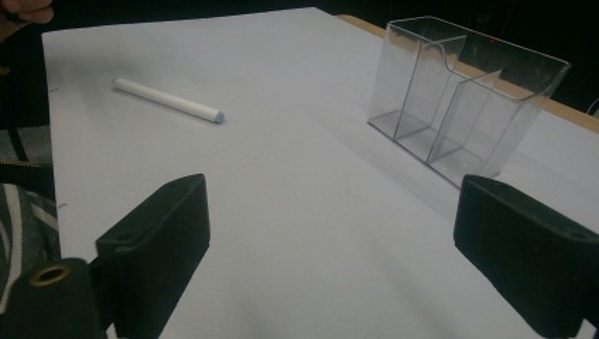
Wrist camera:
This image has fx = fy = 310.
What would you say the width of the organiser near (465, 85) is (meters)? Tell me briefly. The organiser near (465, 85) measures 0.13 m across.
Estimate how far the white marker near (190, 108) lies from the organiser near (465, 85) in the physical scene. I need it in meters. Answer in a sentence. The actual distance between the organiser near (465, 85) and the white marker near (190, 108) is close to 0.25 m.
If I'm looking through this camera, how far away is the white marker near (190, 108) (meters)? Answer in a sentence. The z-distance from the camera to the white marker near (190, 108) is 0.31 m.
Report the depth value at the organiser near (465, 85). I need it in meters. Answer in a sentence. The camera is separated from the organiser near (465, 85) by 0.22 m.
